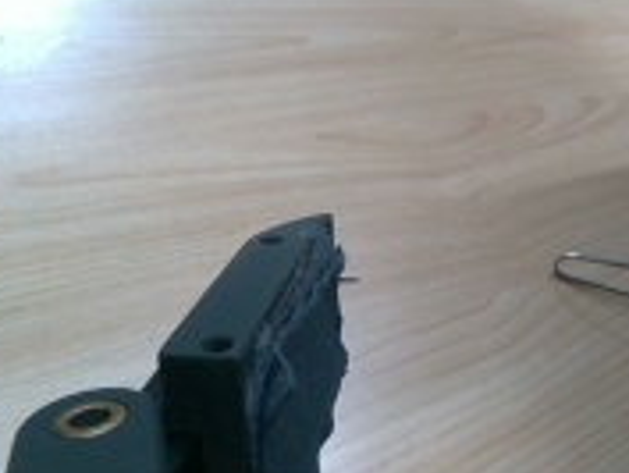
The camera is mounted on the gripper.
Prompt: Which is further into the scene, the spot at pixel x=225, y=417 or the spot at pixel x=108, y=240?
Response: The spot at pixel x=108, y=240, by depth.

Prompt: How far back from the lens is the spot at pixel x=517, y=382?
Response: I'd say 281 mm.

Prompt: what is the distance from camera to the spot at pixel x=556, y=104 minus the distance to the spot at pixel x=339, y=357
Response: Roughly 306 mm.

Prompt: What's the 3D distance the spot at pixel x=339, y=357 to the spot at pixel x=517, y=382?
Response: Around 197 mm, point to point.

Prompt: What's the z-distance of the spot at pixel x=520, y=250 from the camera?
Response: Maybe 327 mm.

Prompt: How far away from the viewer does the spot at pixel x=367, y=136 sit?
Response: That's 341 mm.

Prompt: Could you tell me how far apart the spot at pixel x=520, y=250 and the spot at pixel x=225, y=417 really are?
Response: Around 270 mm, point to point.

